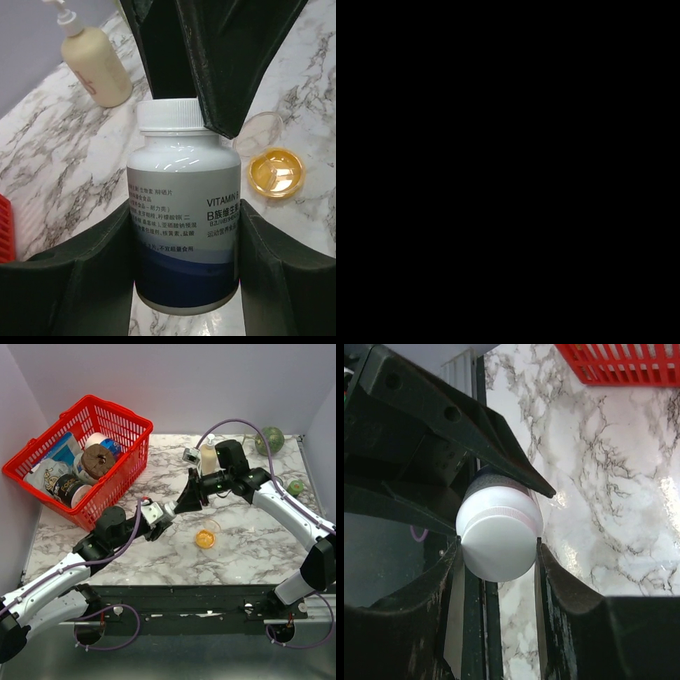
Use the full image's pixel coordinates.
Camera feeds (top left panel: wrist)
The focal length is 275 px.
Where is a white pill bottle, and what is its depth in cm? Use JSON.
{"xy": [184, 210], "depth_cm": 10.1}
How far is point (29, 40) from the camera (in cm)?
55.0
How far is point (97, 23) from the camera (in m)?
0.656
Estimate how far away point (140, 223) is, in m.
0.109
